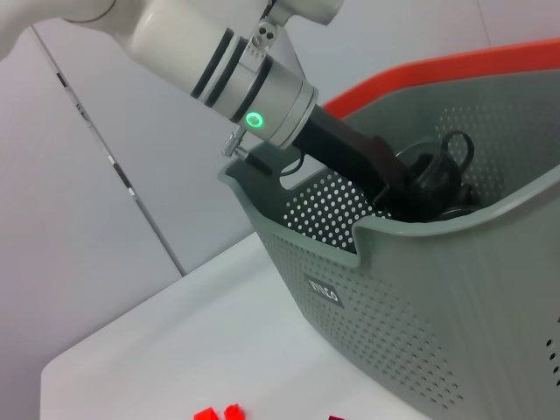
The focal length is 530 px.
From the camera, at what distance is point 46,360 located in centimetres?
79.3

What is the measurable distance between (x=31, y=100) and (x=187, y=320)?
0.357 m

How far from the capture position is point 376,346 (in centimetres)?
39.9

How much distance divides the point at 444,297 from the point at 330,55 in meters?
0.588

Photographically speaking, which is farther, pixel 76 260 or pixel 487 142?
pixel 76 260

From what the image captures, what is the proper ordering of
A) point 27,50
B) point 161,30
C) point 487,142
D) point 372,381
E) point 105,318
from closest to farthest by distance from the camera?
point 161,30
point 372,381
point 487,142
point 27,50
point 105,318

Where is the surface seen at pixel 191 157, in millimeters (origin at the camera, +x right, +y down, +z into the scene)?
(-144, -86, 814)

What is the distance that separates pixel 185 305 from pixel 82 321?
0.170 m

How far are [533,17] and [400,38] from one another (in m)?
0.189

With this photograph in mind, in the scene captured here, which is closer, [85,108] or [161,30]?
[161,30]

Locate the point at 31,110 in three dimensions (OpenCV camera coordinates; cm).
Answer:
(-33.5, -13.6, 70.8)

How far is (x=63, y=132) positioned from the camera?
0.730 m

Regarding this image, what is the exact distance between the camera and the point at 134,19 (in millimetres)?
387

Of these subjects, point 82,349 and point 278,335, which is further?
point 82,349

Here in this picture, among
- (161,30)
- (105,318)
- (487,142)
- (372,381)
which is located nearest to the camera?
(161,30)

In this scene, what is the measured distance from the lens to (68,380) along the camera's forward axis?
71.8 cm

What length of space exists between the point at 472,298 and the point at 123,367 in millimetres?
530

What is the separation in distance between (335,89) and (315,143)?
0.398 meters

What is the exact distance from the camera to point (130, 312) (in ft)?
2.679

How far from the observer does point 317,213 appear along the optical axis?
609mm

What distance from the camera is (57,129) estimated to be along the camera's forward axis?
72.6cm

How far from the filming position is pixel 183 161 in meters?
0.811

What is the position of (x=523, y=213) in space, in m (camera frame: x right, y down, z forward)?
(0.111, 0.000, 0.249)
